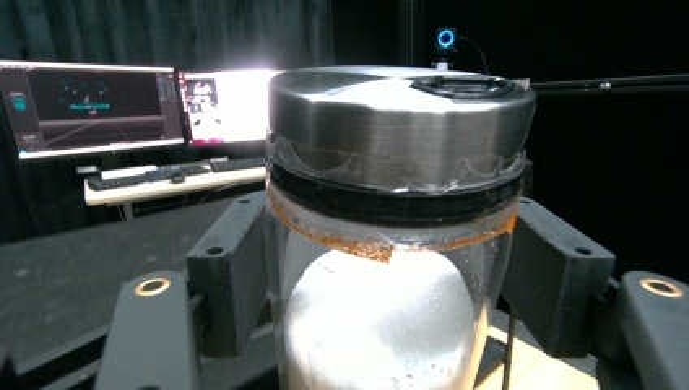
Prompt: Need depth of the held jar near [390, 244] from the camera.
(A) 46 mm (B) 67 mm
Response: B

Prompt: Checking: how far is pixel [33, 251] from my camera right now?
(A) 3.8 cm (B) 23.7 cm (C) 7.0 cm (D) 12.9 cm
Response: B

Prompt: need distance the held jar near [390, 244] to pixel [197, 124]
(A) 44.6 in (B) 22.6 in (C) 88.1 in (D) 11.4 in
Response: C

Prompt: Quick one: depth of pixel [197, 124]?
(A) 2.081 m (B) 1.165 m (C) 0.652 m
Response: A

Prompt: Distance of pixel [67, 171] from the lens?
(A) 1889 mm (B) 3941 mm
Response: A

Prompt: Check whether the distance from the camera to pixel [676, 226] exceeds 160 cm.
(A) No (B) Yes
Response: A

